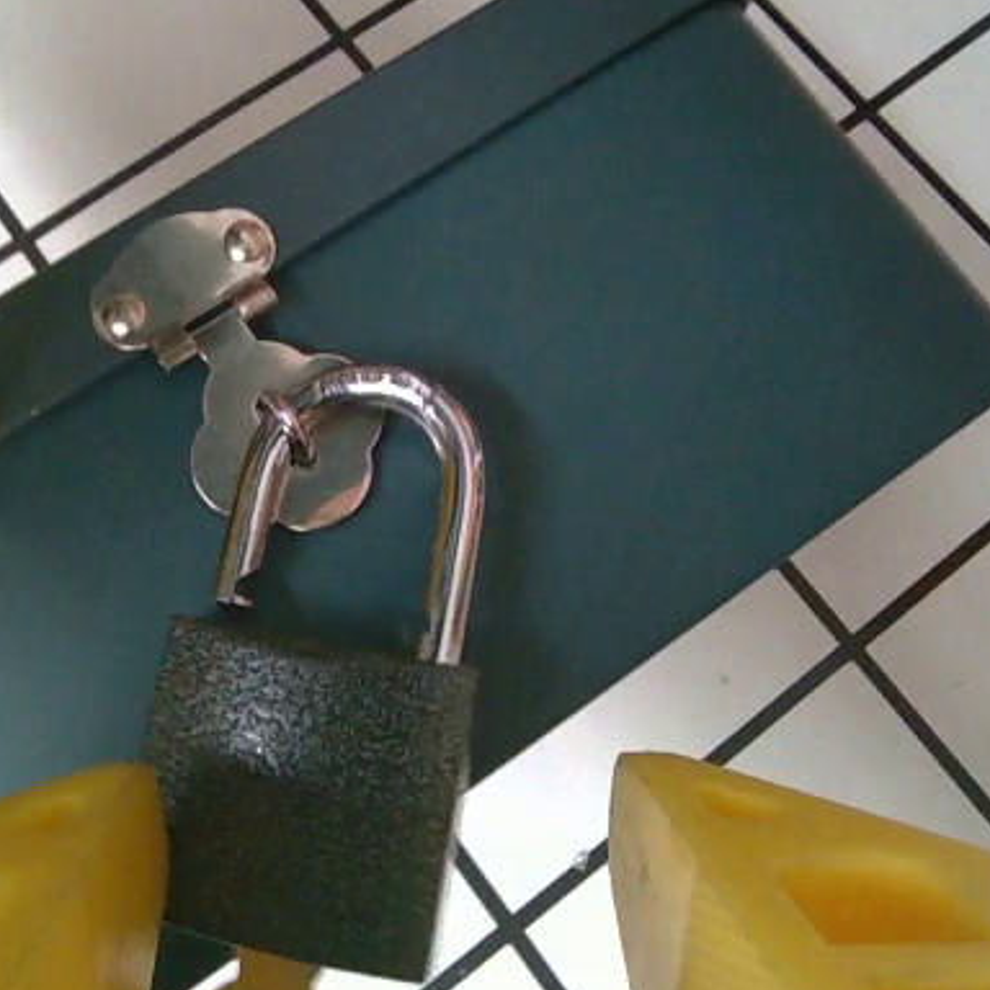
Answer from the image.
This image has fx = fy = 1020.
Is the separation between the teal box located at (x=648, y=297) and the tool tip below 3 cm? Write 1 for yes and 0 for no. 0
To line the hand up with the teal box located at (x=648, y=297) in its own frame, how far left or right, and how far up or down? 3.1 cm to the right / 3.5 cm up
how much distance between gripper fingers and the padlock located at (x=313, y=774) 0.9 cm
